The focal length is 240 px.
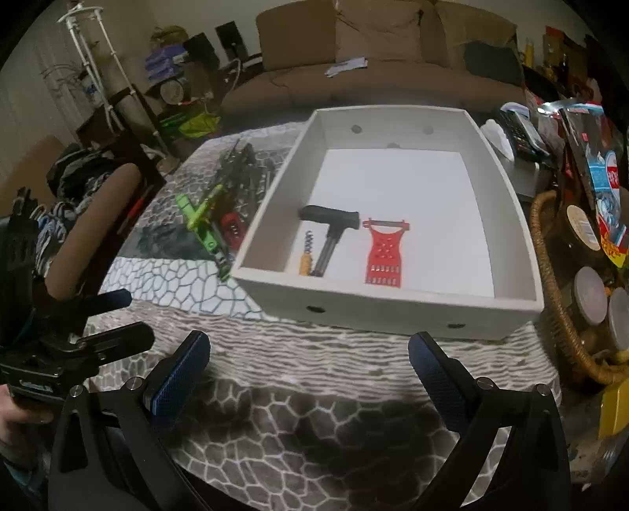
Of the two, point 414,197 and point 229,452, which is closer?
point 229,452

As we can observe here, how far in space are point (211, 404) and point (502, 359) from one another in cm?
37.3

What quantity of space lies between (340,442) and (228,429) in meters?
0.14

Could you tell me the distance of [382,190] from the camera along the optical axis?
1.290ft

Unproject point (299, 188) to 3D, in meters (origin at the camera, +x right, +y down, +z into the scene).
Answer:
(-0.015, -0.117, 0.374)

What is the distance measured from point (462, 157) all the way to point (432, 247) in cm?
24.7

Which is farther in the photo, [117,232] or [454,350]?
[117,232]

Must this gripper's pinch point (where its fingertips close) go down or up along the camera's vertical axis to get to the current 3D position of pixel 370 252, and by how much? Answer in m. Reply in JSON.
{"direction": "up", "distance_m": 0.049}

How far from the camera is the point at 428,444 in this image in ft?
0.60

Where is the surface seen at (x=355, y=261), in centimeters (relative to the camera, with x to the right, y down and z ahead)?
(6.3, -0.1, 32.9)

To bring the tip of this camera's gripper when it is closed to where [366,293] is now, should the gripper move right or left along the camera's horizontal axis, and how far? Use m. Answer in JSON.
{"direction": "right", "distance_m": 0.046}

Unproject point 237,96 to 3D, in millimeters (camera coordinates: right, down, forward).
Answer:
(-382, -883, 1036)

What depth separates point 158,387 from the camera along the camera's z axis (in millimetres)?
65

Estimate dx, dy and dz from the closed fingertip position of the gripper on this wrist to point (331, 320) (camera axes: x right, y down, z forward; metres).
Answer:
(0.024, 0.031, 0.142)

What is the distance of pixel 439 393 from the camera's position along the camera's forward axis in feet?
0.25

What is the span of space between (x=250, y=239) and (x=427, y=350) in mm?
212

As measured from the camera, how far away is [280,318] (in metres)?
0.31

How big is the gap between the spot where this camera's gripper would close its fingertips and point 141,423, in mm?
97

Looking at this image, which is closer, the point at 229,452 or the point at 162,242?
the point at 229,452

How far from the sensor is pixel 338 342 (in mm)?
277

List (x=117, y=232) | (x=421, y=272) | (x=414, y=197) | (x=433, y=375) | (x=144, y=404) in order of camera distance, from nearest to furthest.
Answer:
(x=144, y=404)
(x=433, y=375)
(x=421, y=272)
(x=414, y=197)
(x=117, y=232)

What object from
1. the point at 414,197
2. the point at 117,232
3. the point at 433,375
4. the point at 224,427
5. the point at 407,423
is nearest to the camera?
the point at 433,375

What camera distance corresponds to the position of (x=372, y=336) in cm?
27.1

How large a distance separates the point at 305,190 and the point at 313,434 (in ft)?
1.19

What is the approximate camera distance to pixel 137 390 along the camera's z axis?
0.200ft

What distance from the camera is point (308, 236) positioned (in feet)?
1.21

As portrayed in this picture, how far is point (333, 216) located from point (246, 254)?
163 millimetres
